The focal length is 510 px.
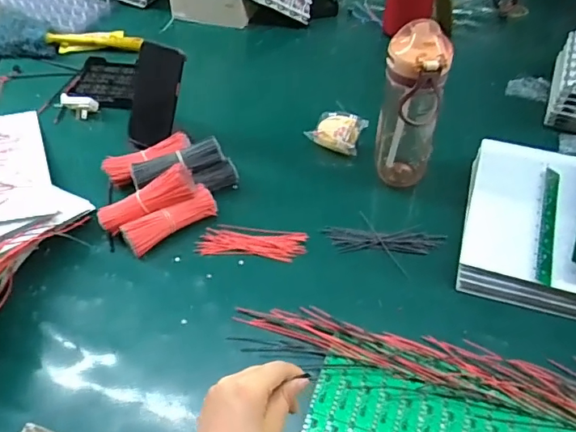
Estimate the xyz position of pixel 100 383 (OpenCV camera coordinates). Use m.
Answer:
(-0.197, 0.176, 0.531)

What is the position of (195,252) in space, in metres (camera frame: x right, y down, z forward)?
(-0.115, 0.045, 0.630)

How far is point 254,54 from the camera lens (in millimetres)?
1042

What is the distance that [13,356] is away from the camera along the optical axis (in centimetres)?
54.0

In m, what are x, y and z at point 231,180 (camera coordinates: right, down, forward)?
(-0.076, -0.049, 0.682)

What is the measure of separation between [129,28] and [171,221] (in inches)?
22.15

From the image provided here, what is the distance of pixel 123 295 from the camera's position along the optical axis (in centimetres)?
59.1

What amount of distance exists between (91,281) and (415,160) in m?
0.44

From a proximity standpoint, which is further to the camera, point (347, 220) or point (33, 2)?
point (33, 2)

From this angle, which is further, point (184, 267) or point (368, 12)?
point (368, 12)

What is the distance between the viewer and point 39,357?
0.54 meters

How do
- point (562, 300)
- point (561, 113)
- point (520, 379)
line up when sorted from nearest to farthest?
point (520, 379) → point (562, 300) → point (561, 113)

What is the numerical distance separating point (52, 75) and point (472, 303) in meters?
0.79

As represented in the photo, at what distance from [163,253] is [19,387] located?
0.683 ft

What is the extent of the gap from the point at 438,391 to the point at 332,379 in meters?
0.10

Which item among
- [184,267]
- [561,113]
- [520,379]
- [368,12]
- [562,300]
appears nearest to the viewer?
[520,379]

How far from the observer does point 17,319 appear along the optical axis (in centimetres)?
56.5

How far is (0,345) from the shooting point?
54.4 cm

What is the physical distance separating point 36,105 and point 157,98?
0.26 m

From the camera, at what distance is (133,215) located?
0.63 metres

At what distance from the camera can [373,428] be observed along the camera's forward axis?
47.1cm

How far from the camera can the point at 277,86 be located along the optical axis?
104.4 cm

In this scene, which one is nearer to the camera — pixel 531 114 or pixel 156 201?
pixel 156 201
